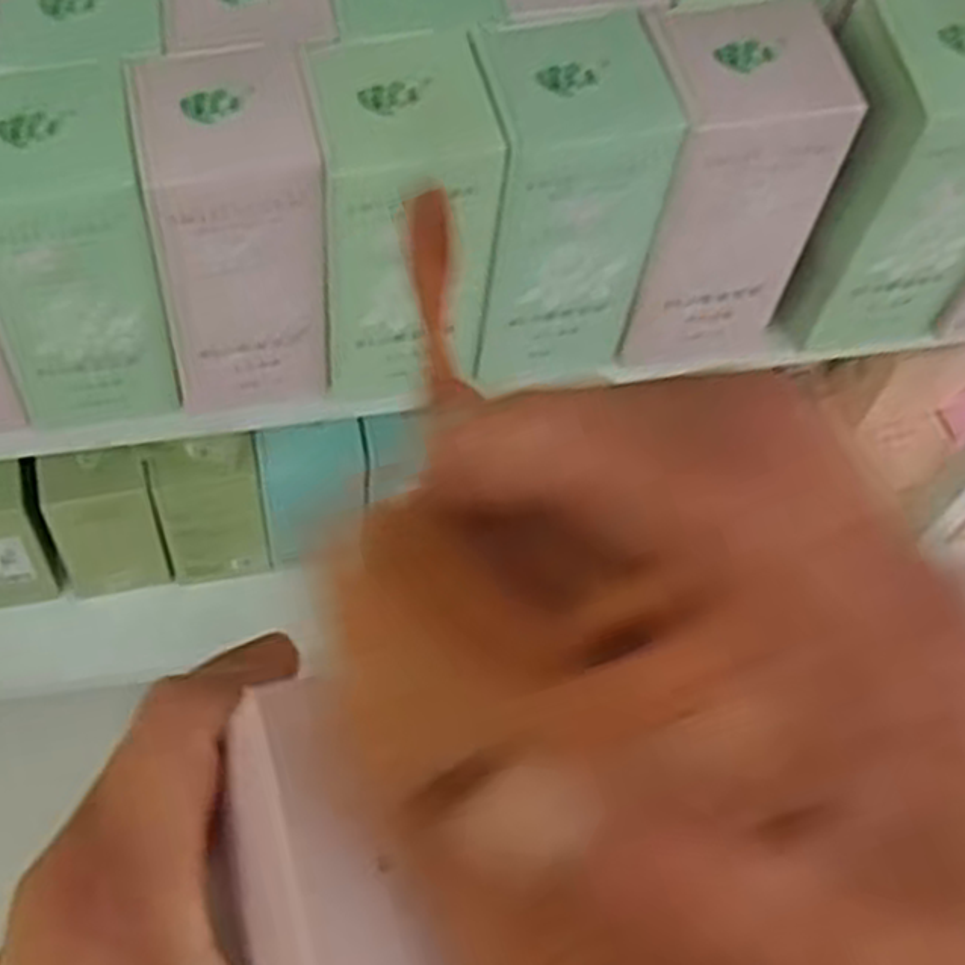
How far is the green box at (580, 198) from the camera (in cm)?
48.8
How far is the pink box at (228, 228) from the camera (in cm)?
47.8
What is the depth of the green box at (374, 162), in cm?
48.0
